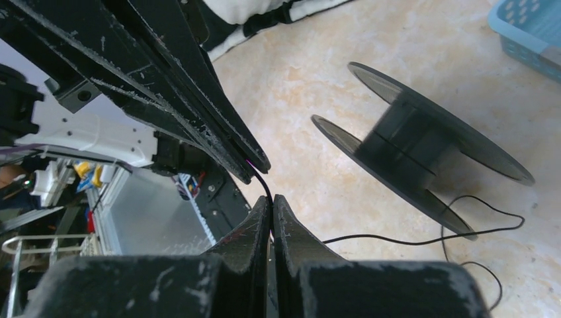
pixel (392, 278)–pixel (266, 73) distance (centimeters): 59.2
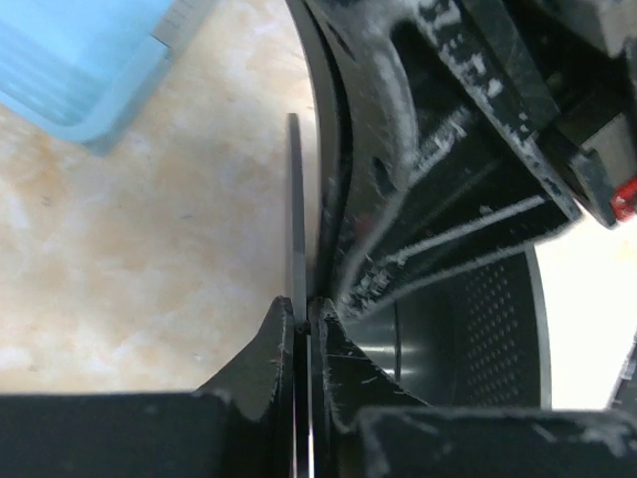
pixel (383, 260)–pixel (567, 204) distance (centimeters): 4.8
